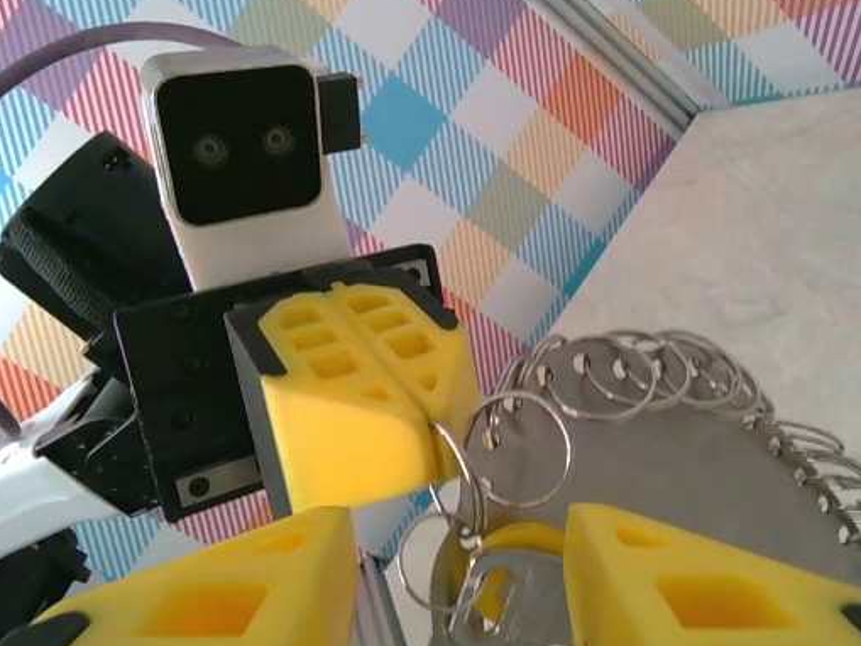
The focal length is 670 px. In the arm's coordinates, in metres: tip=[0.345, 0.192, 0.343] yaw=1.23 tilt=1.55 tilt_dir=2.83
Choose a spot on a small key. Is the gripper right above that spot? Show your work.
Small key: pixel (508, 601)
Where the gripper would land: below the picture
Offset right in the picture ~ -0.022 m
Offset up in the picture ~ 0.019 m
Picture right, in the arm's axes = (cos(yaw), sin(yaw)) = (cos(1.23), sin(1.23)) = (0.334, 0.942)
Picture up, in the arm's axes = (-sin(yaw), cos(yaw)) = (-0.942, 0.334)
Move = offset right * picture right + offset up * picture up = -0.022 * (0.334, 0.942) + 0.019 * (-0.942, 0.334) = (-0.025, -0.014) m
Goal = tip + move = (0.345, 0.192) + (-0.025, -0.014) = (0.320, 0.178) m
Distance to move = sqrt((-0.025)**2 + (-0.014)**2) = 0.029 m
Lined up (within 0.02 m)? 0.029 >= 0.02, so no
